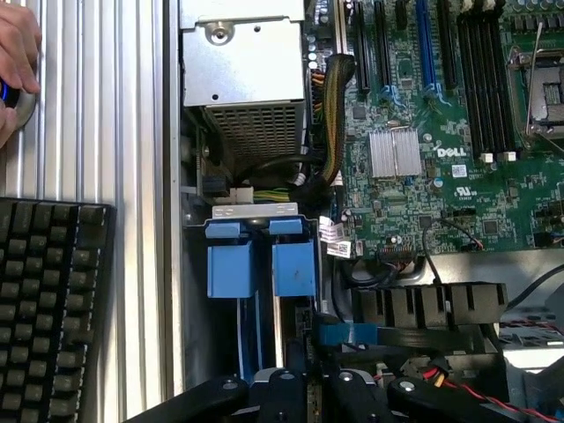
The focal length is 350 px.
How far does the camera sit from the spot at pixel [17, 391]?
11.4 in
Tell me how far into the scene the spot at pixel [329, 232] sits, measured from the camera.
9.8 in
Estimate depth: the keyboard near [48, 308].
11.8 in
What's the distance from my viewpoint to the spot at pixel [69, 204]?
12.3 in
How far off is the spot at pixel [178, 328] from whoever took this picture?
6.2 in
What is the depth value of the spot at pixel [517, 369]?
8.6 in
Compute the depth of the spot at pixel [115, 405] in camera coordinates.
12.7 in
